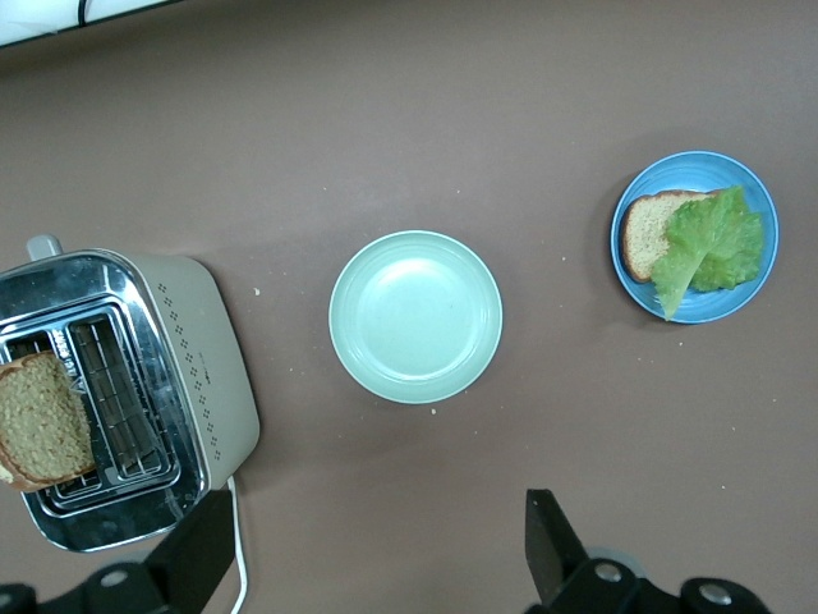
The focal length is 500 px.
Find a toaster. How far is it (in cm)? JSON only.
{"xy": [137, 326], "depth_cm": 40.5}
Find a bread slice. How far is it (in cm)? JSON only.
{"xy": [44, 421], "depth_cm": 39.7}
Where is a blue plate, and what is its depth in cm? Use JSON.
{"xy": [703, 172], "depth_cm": 58.0}
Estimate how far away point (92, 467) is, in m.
0.419
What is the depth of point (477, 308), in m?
0.580
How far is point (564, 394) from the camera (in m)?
0.604
